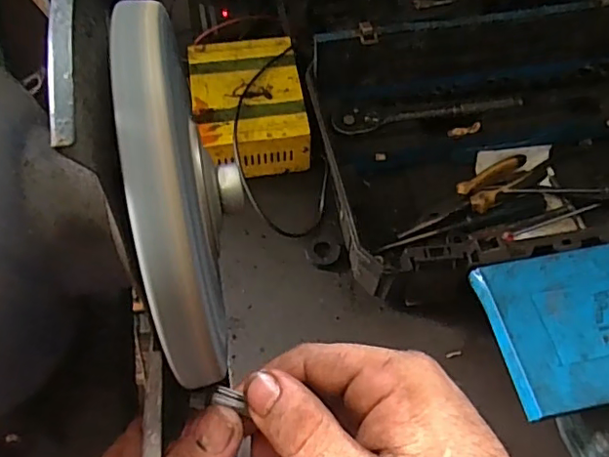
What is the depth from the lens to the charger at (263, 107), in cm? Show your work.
Edge pixels: (249, 39), (249, 177)
Physical size across the line of sight ≈ 17.6 cm
Size in the image = 177 − 39 = 138 px
Focal length ≈ 560 px
Distance = focal length × physical size ÷ size in the image = 560 × 17.6 ÷ 138 = 71.4 cm
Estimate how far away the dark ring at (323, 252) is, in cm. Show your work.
Edge pixels: (305, 250), (341, 250)
Physical size across the line of sight ≈ 4.2 cm
Size in the image = 341 − 305 = 36 px
Distance = focal length × physical size ÷ size in the image = 560 × 4.2 ÷ 36 = 65.3 cm
